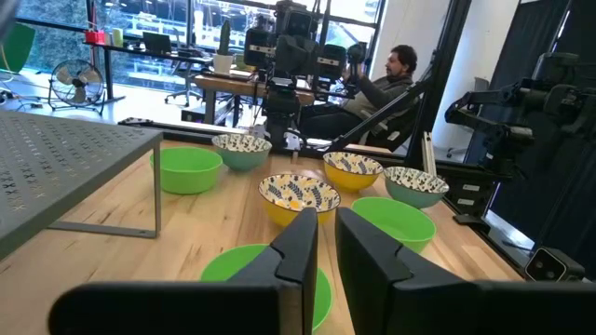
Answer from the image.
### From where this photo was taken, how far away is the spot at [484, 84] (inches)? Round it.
124 inches

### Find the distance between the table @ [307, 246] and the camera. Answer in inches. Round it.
3 inches

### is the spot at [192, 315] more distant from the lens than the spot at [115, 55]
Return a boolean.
False

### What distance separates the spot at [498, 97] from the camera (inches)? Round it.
30 inches

